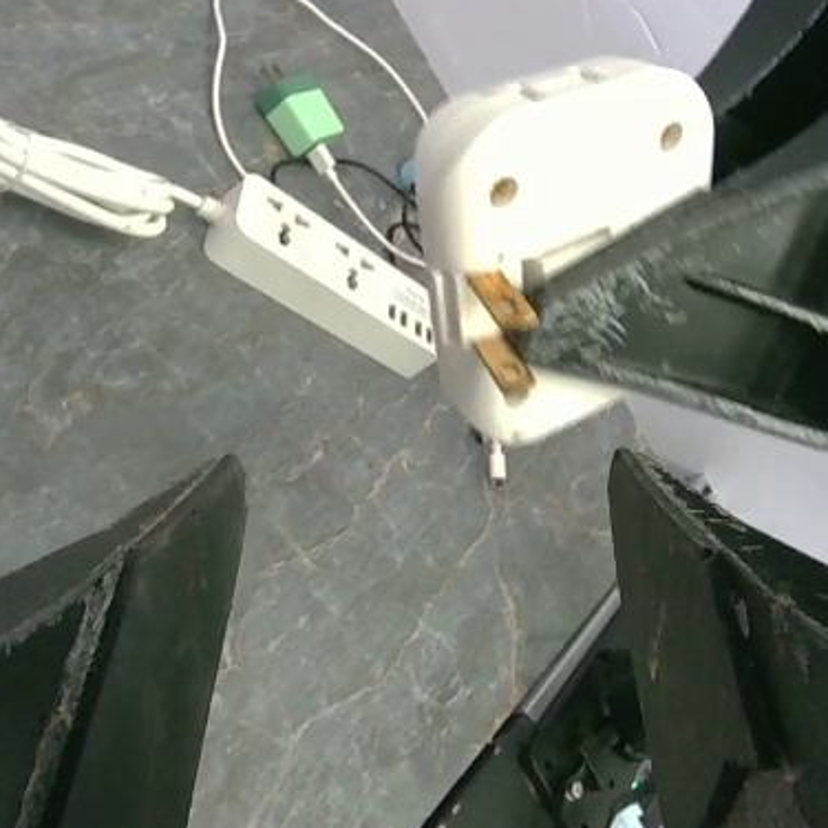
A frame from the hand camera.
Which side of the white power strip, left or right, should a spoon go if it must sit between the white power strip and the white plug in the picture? Right.
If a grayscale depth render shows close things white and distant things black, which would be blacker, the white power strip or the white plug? The white power strip.
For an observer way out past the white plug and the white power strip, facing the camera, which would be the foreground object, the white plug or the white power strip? The white power strip.
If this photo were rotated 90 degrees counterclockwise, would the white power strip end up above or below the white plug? Below.
